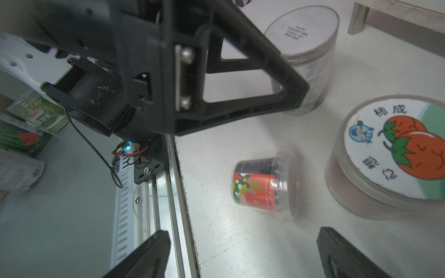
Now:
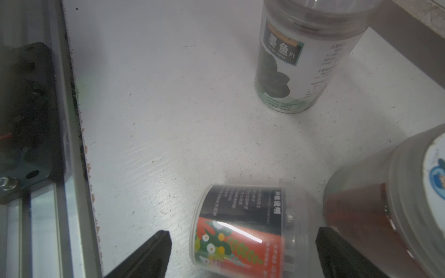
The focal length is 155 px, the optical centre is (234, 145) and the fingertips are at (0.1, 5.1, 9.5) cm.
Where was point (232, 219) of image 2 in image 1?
[250, 171]
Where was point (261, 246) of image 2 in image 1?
[263, 180]
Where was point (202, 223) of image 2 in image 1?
[235, 175]
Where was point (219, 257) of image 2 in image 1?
[244, 191]
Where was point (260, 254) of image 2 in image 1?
[263, 185]
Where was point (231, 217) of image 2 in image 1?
[249, 171]
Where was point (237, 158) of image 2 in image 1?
[261, 147]
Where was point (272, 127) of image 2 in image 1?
[287, 125]
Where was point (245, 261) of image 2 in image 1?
[256, 190]
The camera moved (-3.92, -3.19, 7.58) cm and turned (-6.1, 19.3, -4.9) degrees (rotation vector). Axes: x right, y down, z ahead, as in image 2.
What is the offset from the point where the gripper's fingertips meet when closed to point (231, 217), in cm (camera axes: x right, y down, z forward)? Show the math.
Same point in image 1: (249, 171)
Lens distortion: small
With the camera's turn undone = (249, 171) rotated by (6.1, -19.3, 4.9) degrees = (195, 154)
Parallax in y = 154 - 217 = -63 px
Pixels from centre = 154 - 145 = 9 px
Depth = (focal length * move down - pixels from centre * move ahead) / parallax = (155 * (-3.19) - 9 * 7.58) / (-63) = (-494.45 - 68.22) / (-63) = -562.67 / (-63) = 8.9 cm
Right of the camera ~ -0.2 cm
Down from the camera ~ 3.9 cm
Offset = (right, down, depth) - fingertips = (-0.2, 3.9, 8.9) - (0.1, 5.1, 9.5) = (-0.3, -1.2, -0.6) cm
If I closed now, would that point be between the fingertips? maybe
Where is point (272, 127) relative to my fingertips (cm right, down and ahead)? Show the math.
Same point in image 1: (287, 125)
Lens distortion: small
With the camera's turn undone = (287, 125) rotated by (6.1, -19.3, 4.9) degrees = (235, 112)
Parallax in x = 235 - 272 = -37 px
Pixels from centre = 235 - 234 = 1 px
Depth = (focal length * move right - pixels from centre * move ahead) / parallax = (155 * (-3.92) - 1 * 7.58) / (-37) = (-607.6 - 7.58) / (-37) = -615.18 / (-37) = 16.6 cm
Right of the camera = (x - centre x) * depth / focal length = (272 - 234) * 16.6 / 155 = 4.1 cm
Down from the camera = (y - centre y) * depth / focal length = (127 - 145) * 16.6 / 155 = -1.9 cm
Offset = (right, down, depth) - fingertips = (4.1, -1.9, 16.6) - (0.1, 5.1, 9.5) = (4.0, -7.0, 7.1) cm
If I closed now, would that point be between the fingertips? no
